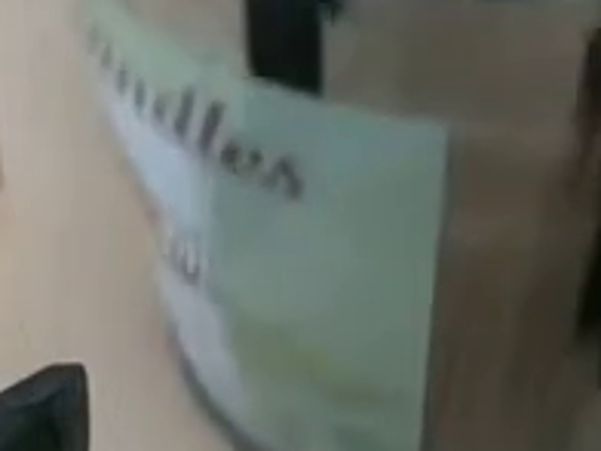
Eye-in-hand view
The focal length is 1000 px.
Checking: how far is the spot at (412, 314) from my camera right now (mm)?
87mm

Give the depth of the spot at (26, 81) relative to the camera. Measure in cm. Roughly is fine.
17cm

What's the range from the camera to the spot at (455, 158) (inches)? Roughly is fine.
3in

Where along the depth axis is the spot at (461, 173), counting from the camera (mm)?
72mm

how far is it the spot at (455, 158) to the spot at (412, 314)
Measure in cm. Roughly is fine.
2cm

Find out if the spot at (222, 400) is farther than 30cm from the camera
No

